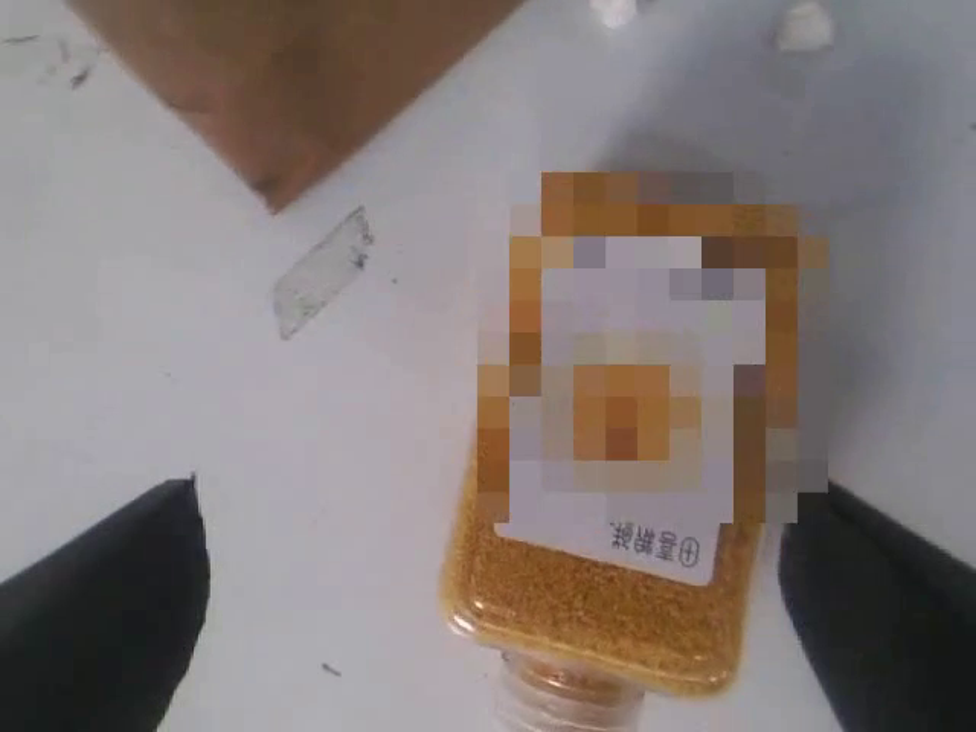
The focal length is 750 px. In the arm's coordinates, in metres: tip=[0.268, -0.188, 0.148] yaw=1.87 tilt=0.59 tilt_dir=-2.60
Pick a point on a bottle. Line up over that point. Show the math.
Bottle: pixel (626, 459)
Spot straight below the gripper: (539, 517)
Error right in the picture ~ 0.022 m
Error up in the picture ~ 0.014 m
Picture right, in the arm's axes = (cos(yaw), sin(yaw)) = (cos(1.87), sin(1.87)) = (-0.295, 0.956)
Picture up, in the arm's axes = (-sin(yaw), cos(yaw)) = (-0.956, -0.295)
Move = error right * picture right + error up * picture up = 0.022 * (-0.295, 0.956) + 0.014 * (-0.956, -0.295) = (-0.020, 0.017) m
New position = tip + move = (0.268, -0.188) + (-0.020, 0.017) = (0.248, -0.171) m
Distance to move = sqrt((-0.020)**2 + 0.017**2) = 0.026 m
Lined up to begin with (within 0.02 m)? 0.026 >= 0.02, so no
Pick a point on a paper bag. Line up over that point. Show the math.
Paper bag: pixel (292, 78)
Spot straight below the gripper: (539, 517)
Error right in the picture ~ -0.077 m
Error up in the picture ~ 0.134 m
Picture right, in the arm's axes = (cos(yaw), sin(yaw)) = (cos(1.87), sin(1.87)) = (-0.295, 0.956)
Picture up, in the arm's axes = (-sin(yaw), cos(yaw)) = (-0.956, -0.295)
Move = error right * picture right + error up * picture up = -0.077 * (-0.295, 0.956) + 0.134 * (-0.956, -0.295) = (-0.105, -0.113) m
New position = tip + move = (0.268, -0.188) + (-0.105, -0.113) = (0.163, -0.301) m
Distance to move = sqrt((-0.105)**2 + (-0.113)**2) = 0.154 m
Lined up to begin with (within 0.02 m)? 0.154 >= 0.02, so no
